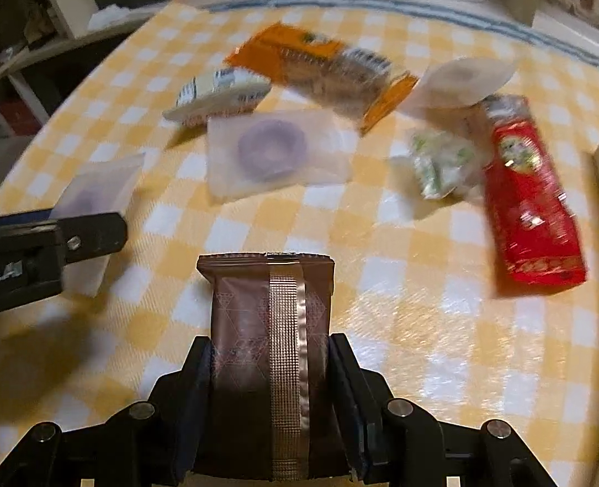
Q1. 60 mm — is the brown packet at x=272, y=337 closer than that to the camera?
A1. no

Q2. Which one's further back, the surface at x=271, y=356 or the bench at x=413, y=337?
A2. the bench at x=413, y=337

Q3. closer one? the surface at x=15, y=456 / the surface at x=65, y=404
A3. the surface at x=15, y=456

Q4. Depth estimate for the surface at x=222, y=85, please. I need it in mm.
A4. about 179 mm

